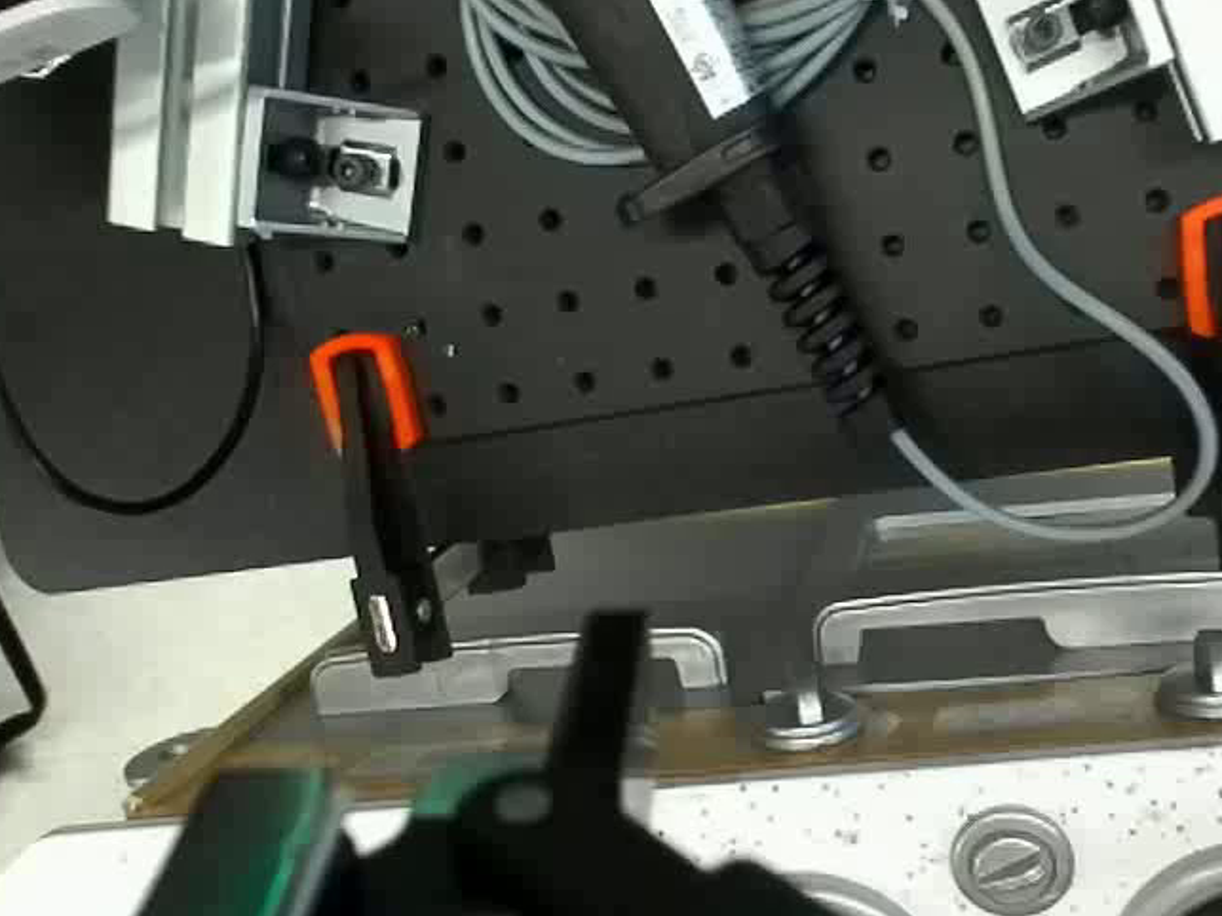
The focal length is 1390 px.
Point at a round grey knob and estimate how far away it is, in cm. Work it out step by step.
Location: (1011, 858)
Edges: (953, 862), (1072, 862)
Apparent span = 1072 − 953 = 119 px
Physical span ≈ 5.2 cm
Distance from the camera = focal length × physical span ÷ apparent span = 1390 × 5.2 ÷ 119 = 60.7 cm
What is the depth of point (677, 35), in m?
0.38
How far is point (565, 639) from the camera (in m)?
0.78
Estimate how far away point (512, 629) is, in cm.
80.3
